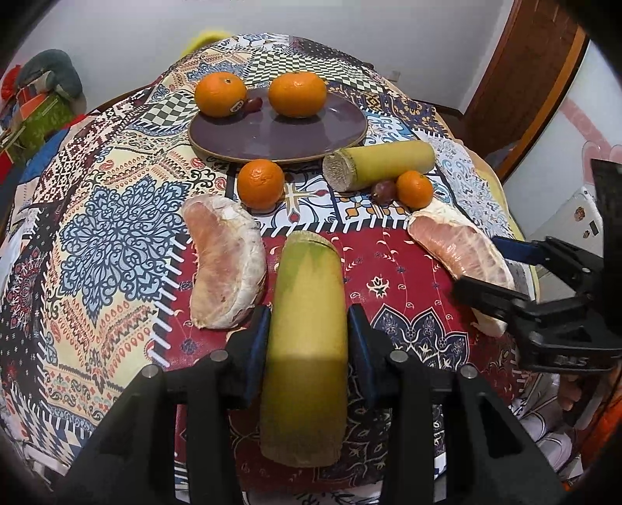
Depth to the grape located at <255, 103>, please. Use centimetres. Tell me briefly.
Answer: Depth: 24.7 centimeters.
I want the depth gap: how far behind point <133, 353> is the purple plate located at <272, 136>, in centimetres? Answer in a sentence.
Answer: That's about 13.1 centimeters.
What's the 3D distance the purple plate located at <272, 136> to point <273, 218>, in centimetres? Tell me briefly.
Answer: Somewhere around 11.0 centimeters.
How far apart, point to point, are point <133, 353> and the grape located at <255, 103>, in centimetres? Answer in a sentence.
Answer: I get 28.3 centimeters.
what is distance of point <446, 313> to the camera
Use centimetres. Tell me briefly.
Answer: 13.3 centimeters from the camera.
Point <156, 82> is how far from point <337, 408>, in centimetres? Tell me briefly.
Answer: ~71.1 centimeters
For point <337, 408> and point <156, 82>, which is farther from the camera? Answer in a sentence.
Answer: I'd go with point <156, 82>.
